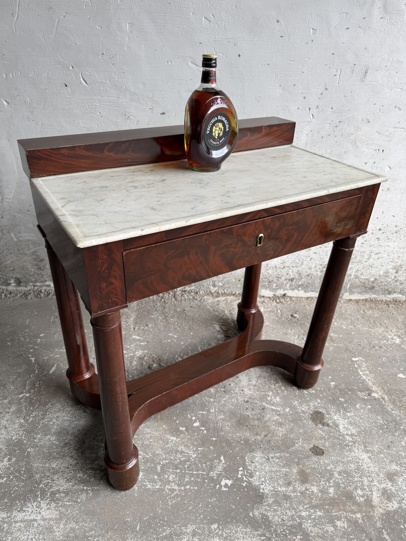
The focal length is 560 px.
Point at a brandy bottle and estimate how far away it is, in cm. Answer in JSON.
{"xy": [209, 121], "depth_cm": 114.5}
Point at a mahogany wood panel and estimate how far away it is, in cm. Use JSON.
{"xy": [135, 146], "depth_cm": 121.8}
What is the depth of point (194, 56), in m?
1.571
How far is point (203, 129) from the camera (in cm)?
114.5
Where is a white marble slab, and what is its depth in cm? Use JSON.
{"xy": [189, 191], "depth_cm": 110.3}
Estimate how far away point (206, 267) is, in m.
1.084
